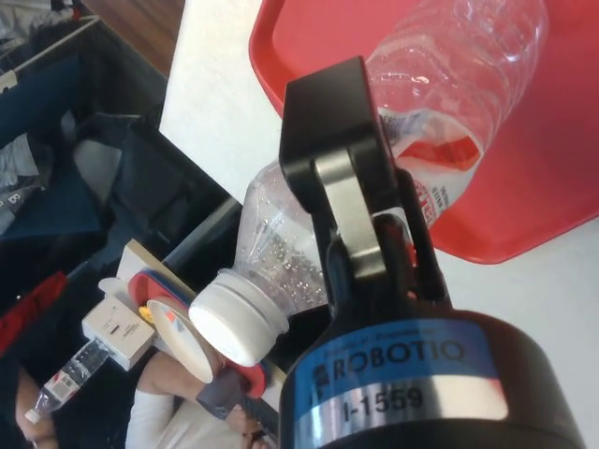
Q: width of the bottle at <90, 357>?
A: roughly 5.9 cm
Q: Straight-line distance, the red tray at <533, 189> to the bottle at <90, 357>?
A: roughly 115.6 cm
